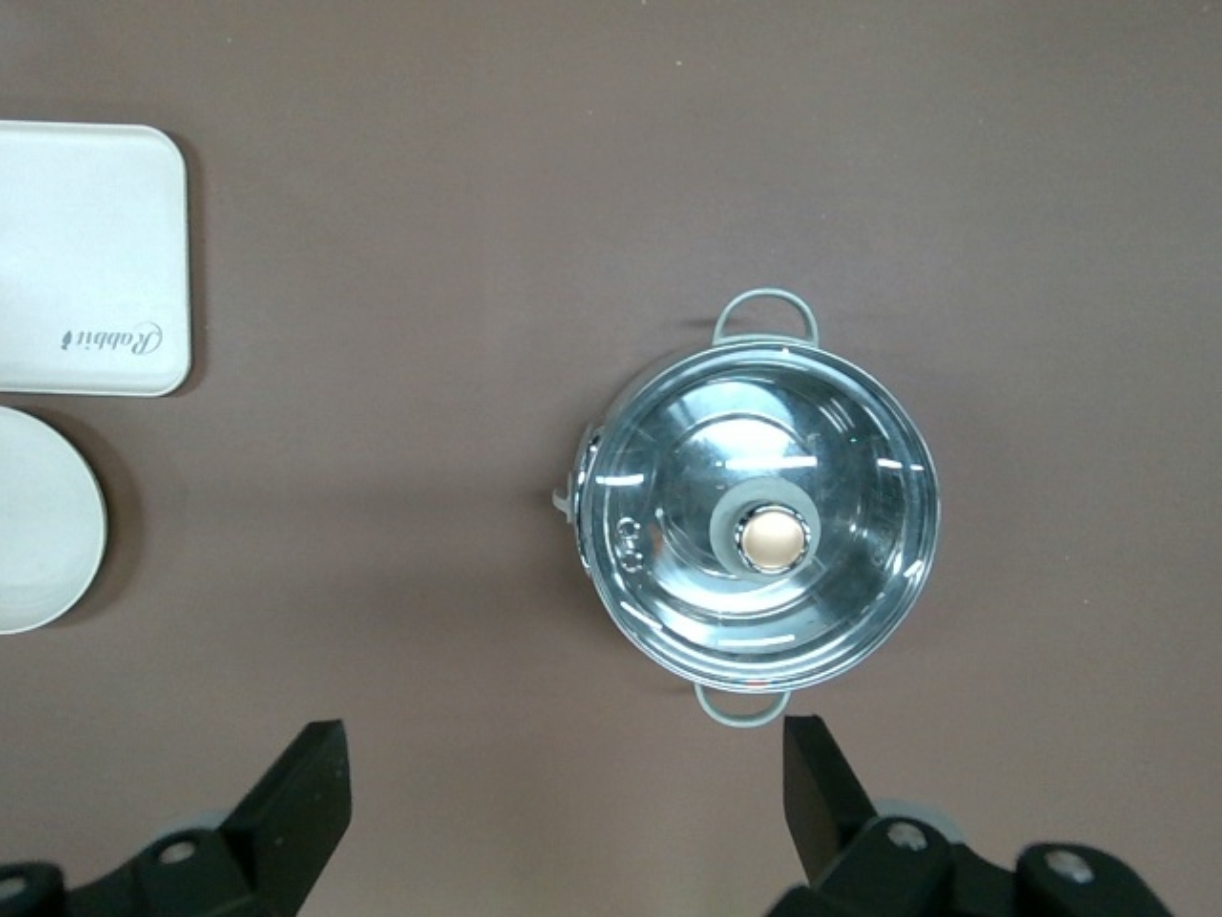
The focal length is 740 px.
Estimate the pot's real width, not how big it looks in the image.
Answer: 0.238 metres wide.
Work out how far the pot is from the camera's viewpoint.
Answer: Roughly 0.448 metres.
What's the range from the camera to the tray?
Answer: Somewhere near 0.614 metres.
